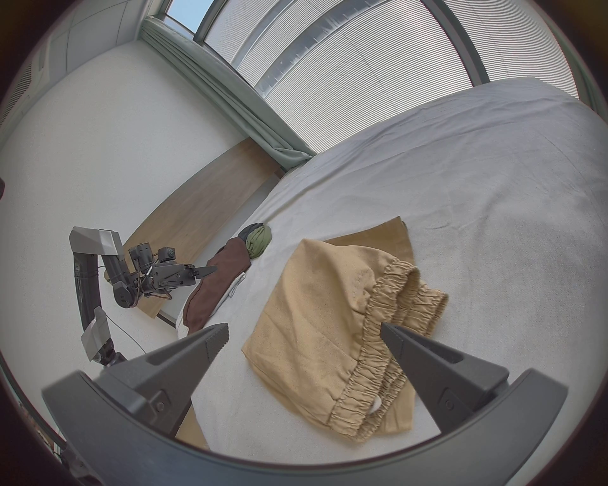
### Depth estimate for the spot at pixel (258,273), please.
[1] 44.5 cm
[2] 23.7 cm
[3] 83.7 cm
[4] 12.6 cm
1

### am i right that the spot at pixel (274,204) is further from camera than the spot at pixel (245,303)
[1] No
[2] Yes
2

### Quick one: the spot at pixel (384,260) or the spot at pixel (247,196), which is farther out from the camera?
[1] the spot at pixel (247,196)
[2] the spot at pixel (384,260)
1

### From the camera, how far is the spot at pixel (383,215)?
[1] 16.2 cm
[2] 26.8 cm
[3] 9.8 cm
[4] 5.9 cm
2

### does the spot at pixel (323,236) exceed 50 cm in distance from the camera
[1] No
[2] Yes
1

